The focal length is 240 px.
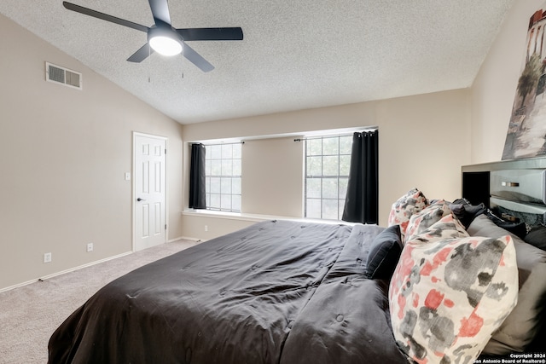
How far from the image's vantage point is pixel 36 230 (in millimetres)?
3068

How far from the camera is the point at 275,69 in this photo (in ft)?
10.1

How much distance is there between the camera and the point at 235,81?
342 cm

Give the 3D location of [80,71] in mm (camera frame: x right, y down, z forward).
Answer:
(-2814, -1622, 3459)

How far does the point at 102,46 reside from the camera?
3.08 metres

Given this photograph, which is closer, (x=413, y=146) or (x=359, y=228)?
(x=359, y=228)

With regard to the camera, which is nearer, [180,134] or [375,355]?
[375,355]

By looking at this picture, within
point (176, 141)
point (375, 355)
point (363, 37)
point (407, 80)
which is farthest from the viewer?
point (176, 141)

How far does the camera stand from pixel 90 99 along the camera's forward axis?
11.8 feet

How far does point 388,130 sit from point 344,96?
816mm

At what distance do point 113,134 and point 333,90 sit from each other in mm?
3567

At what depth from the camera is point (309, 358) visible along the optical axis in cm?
83

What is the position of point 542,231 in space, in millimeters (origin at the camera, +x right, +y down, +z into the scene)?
(1033, 190, 908)

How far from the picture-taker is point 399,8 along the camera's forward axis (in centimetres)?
209

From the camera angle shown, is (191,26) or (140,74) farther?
(140,74)

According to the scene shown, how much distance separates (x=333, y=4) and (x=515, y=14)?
1401 millimetres

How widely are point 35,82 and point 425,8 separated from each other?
14.7 ft

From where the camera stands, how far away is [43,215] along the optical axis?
3137 millimetres

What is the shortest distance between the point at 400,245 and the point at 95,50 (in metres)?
4.19

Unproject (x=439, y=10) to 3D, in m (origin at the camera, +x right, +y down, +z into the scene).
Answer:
(1.46, -1.50, 2.07)

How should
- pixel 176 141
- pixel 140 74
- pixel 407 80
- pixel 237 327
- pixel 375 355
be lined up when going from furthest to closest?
1. pixel 176 141
2. pixel 140 74
3. pixel 407 80
4. pixel 237 327
5. pixel 375 355

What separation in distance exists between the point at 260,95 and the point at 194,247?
8.57ft

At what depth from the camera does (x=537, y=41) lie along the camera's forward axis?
143 centimetres
